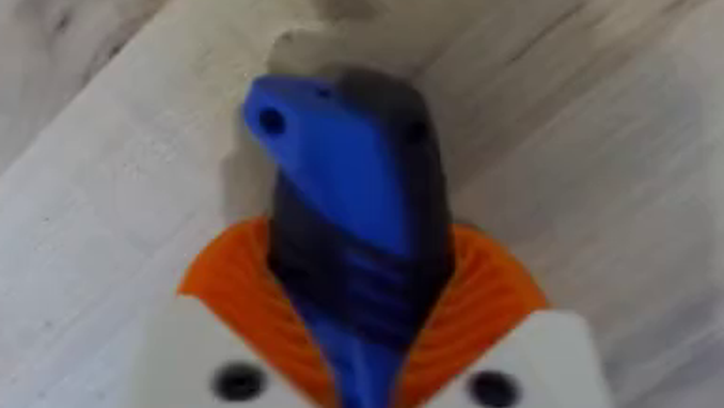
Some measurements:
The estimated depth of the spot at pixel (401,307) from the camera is 16 cm.
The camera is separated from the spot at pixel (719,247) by 20 cm.
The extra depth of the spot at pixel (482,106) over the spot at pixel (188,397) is 7 cm.
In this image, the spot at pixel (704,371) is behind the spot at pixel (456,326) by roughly 9 cm.
